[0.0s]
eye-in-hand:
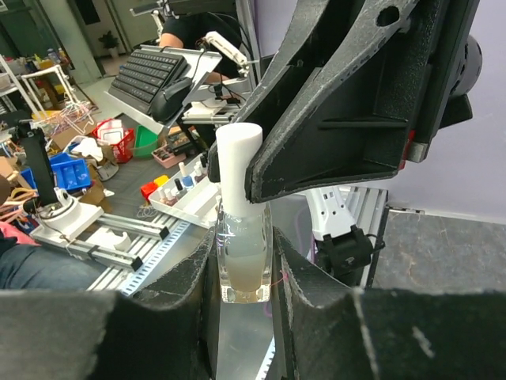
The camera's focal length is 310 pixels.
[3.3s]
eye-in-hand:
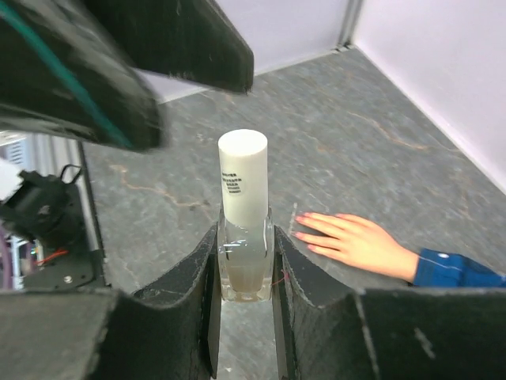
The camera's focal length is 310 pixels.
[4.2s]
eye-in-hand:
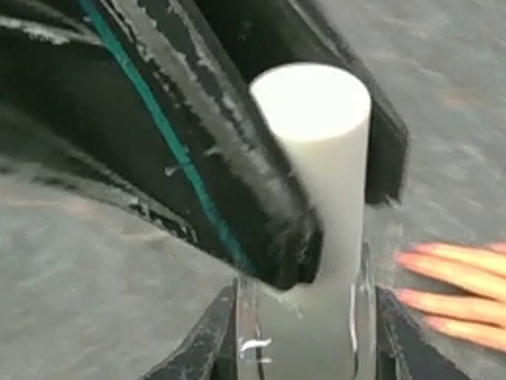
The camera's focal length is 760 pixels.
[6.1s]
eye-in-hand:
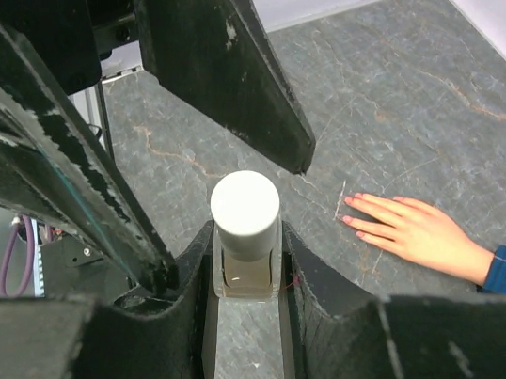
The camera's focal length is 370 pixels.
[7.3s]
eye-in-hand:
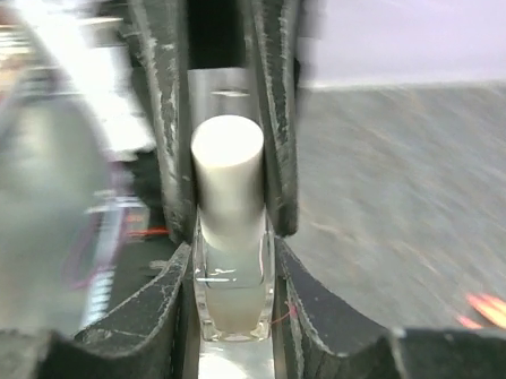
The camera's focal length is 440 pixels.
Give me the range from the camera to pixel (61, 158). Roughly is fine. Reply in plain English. Approximately 68 cm.
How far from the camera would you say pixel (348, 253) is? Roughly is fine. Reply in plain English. 57 cm from the camera.
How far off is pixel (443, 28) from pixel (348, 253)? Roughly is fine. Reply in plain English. Approximately 42 cm.
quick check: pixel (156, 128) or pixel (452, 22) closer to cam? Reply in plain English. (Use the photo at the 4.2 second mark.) Pixel (156, 128), I think.
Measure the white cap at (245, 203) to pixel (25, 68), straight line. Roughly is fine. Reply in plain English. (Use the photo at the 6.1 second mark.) roughly 5 cm
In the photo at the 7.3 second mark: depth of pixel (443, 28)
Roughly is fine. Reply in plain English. Around 72 cm.
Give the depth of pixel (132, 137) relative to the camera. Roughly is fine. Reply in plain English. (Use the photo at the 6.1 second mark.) Around 61 cm.
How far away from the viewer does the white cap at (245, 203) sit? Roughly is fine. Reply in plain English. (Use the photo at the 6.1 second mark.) Depth: 8 cm.
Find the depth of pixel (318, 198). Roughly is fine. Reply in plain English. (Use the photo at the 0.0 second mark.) 49 cm or so.
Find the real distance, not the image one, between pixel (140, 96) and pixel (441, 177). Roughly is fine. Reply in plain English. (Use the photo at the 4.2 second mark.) Looks like 53 cm.
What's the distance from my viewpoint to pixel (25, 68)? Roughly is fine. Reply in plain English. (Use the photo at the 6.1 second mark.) That's 6 cm.
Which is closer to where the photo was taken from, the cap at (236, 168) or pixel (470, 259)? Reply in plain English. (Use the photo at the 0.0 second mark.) The cap at (236, 168), by the look of it.
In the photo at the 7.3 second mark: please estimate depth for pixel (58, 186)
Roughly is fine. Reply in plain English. Roughly 65 cm from the viewpoint.
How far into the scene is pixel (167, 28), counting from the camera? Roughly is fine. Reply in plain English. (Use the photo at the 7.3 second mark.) Estimated at 10 cm.
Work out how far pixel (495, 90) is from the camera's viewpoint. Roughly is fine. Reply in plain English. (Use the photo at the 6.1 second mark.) Looks like 61 cm.
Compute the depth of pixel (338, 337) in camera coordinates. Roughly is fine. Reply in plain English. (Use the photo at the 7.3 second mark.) 8 cm from the camera.
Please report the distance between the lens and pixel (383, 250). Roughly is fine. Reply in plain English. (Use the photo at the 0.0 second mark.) The depth is 64 cm.
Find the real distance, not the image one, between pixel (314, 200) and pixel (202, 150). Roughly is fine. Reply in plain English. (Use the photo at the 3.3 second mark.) Around 24 cm.
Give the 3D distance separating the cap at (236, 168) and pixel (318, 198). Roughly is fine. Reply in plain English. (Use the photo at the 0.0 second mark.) 41 cm or so.
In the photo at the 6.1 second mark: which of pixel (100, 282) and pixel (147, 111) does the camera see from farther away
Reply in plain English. It would be pixel (147, 111).
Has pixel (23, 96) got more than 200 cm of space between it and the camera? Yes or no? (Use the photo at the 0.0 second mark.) yes
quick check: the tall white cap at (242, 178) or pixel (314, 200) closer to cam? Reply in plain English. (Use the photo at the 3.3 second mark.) The tall white cap at (242, 178) is closest.
